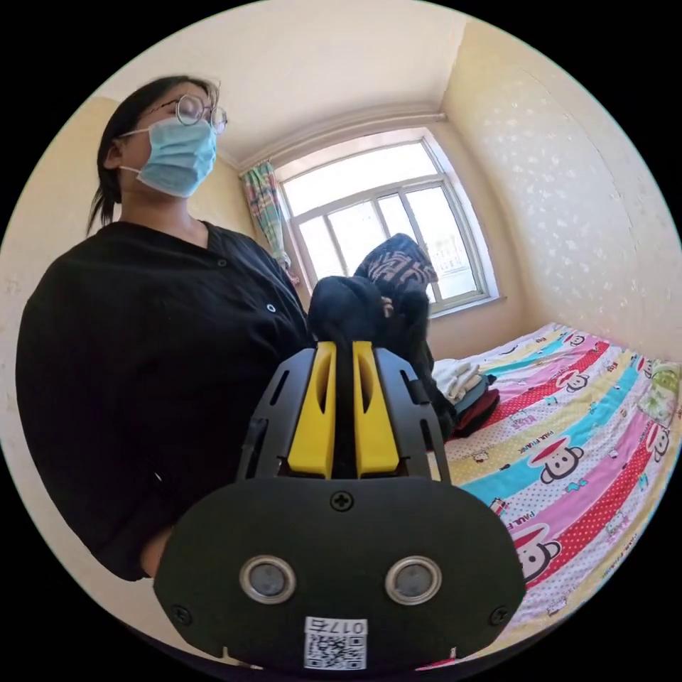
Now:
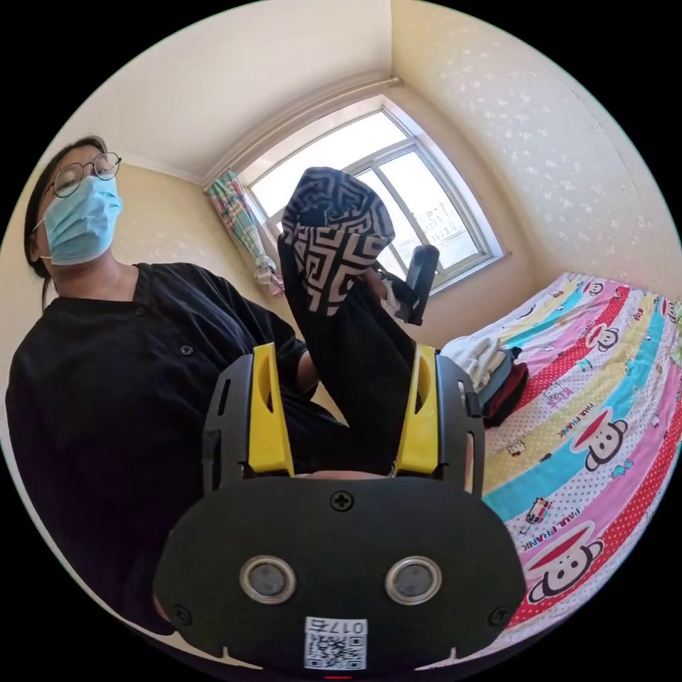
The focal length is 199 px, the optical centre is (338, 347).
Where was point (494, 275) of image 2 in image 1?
[487, 314]
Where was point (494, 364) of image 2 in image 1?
[470, 384]
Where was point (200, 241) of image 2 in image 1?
[226, 223]
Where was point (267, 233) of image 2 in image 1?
[289, 230]
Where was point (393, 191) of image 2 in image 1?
[412, 218]
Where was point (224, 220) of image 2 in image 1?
[251, 208]
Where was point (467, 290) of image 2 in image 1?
[459, 322]
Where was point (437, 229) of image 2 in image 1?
[443, 261]
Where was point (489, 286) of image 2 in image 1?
[481, 322]
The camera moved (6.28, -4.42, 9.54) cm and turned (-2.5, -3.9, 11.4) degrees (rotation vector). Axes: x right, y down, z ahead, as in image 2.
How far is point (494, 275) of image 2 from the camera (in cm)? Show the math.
Same point in image 1: (487, 314)
Lens distortion: too large to triangulate
Depth by eye ≈ 112.2 cm
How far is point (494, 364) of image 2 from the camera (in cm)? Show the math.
Same point in image 1: (470, 384)
Lens distortion: too large to triangulate
Depth by eye ≈ 47.5 cm
